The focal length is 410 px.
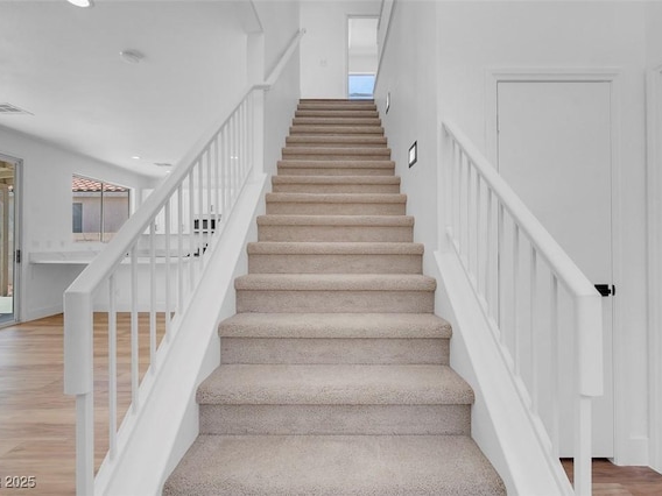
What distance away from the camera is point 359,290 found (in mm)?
2086

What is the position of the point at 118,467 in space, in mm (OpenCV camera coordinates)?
(-620, 642, 1203)

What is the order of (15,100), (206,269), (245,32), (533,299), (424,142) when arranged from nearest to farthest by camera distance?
(533,299)
(206,269)
(424,142)
(245,32)
(15,100)

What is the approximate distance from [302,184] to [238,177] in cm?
84

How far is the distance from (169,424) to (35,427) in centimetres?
158

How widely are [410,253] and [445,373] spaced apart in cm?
85

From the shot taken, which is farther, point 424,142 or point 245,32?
point 245,32

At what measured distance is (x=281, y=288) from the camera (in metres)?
2.08

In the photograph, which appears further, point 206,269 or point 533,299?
point 206,269

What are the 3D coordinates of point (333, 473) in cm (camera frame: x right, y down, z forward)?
(1, 72, 129)

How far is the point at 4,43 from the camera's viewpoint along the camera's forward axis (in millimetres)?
3271

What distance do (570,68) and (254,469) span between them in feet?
7.85

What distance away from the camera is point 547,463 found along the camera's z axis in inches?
46.8

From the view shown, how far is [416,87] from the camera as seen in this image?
2.56 m

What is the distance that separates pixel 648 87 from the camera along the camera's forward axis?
2.09m

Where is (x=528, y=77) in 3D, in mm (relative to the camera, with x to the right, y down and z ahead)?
(1054, -910, 2130)

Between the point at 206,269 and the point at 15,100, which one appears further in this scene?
the point at 15,100

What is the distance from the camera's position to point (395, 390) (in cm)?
152

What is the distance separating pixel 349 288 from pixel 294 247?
466 millimetres

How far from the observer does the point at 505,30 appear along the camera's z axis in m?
2.12

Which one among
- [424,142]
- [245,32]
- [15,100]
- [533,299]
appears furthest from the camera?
[15,100]

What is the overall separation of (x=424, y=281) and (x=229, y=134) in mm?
1327

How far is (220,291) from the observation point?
1.88m
